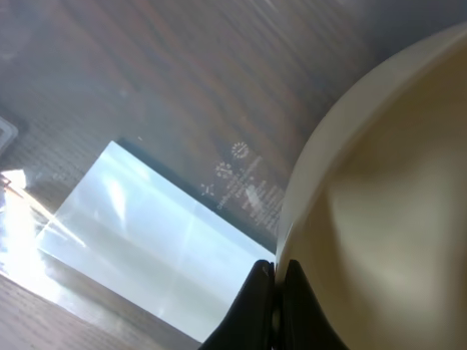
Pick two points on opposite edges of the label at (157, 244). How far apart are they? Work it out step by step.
Real size ≈ 7.2 cm
Edges: (121, 295), (191, 197)
Size in the image = sqrt((191 - 121)^2 + (295 - 197)^2) = 120 px
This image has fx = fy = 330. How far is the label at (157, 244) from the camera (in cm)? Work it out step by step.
Depth = focal length * real size / size in the image = 330 * 7.2 / 120 = 19.8 cm
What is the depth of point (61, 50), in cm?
16.7
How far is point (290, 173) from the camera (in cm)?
19.0
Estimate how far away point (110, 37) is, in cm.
17.0
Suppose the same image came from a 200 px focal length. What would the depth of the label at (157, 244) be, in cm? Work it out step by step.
Depth = focal length * real size / size in the image = 200 * 7.2 / 120 = 12.0 cm
